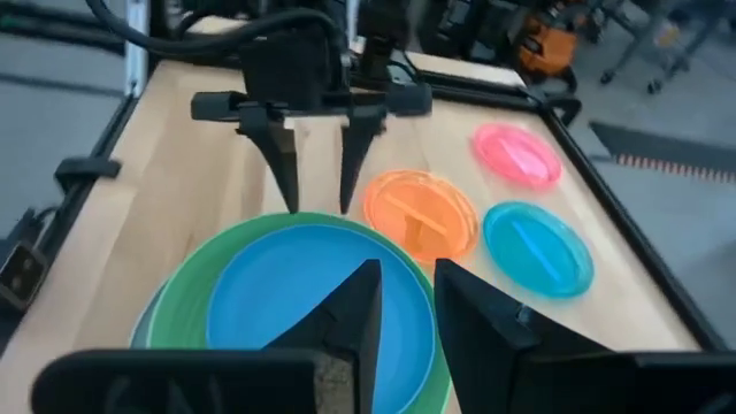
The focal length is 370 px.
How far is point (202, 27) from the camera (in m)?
0.68
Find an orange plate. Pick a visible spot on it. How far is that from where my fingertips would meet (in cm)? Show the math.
Where the fingertips would meet: at (406, 272), depth ≈ 10.9 cm
Orange plate: at (418, 208), depth ≈ 50.6 cm
Forward = object depth − fingertip depth = 50.6 − 10.9 = 39.7 cm
Right of the fingertips ≈ 5.5 cm
Down from the fingertips ≈ -1.9 cm
Distance = √(forward² + right² + down²) = √(39.7² + 5.5² + (-1.9)²) = 40.1 cm
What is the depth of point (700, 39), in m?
3.22
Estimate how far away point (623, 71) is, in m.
3.66
